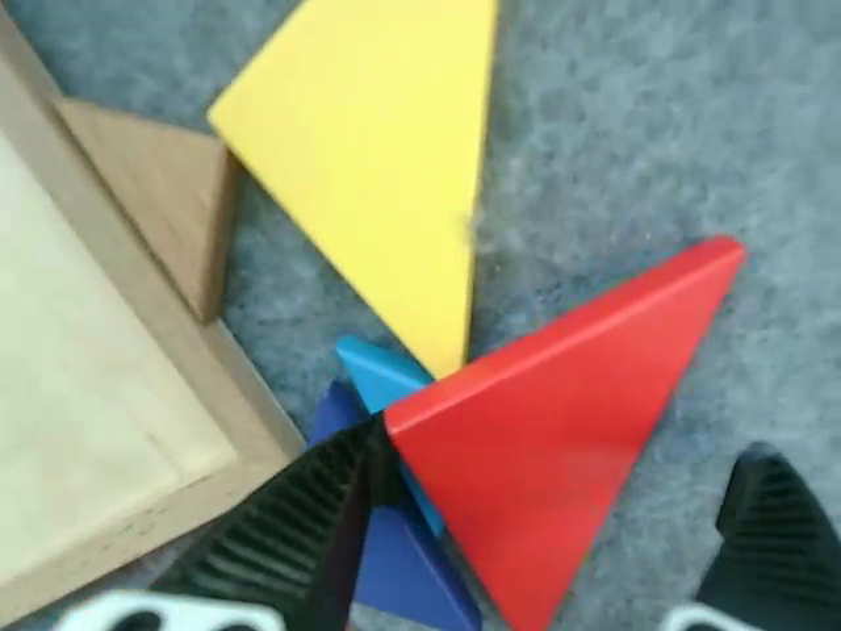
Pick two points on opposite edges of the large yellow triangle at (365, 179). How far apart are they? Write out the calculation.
True size ≈ 4.0 cm
Edges: (250, 169), (477, 189)
Size in pixels = sqrt((477 - 250)^2 + (189 - 169)^2) = 228 px
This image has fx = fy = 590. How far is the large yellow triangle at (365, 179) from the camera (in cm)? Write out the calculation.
Depth = focal length * true size / size in pixels = 590 * 4.0 / 228 = 10.4 cm
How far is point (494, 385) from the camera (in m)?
0.101
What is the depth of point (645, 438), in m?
0.109
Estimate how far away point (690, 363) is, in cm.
11.4
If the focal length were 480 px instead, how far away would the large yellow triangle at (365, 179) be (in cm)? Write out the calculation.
Depth = focal length * true size / size in pixels = 480 * 4.0 / 228 = 8.4 cm
